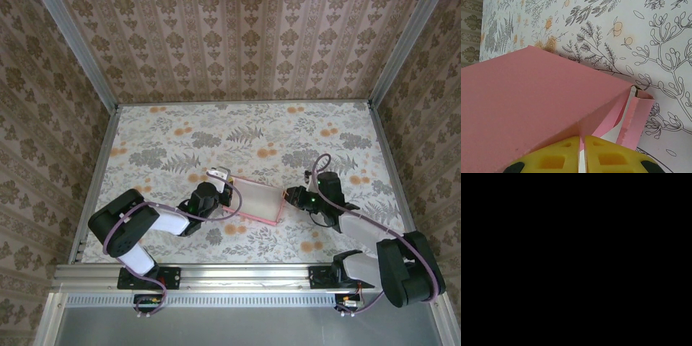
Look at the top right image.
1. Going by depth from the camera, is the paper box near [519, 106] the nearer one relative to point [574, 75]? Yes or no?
Yes.
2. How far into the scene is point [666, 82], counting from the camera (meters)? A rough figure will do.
0.12m.
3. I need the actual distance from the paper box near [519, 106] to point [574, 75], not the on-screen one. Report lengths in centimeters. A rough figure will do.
6cm.
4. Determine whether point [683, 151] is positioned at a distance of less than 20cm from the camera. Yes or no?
Yes.
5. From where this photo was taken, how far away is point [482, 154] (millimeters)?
77mm.
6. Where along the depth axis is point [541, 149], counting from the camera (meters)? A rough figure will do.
0.07m.
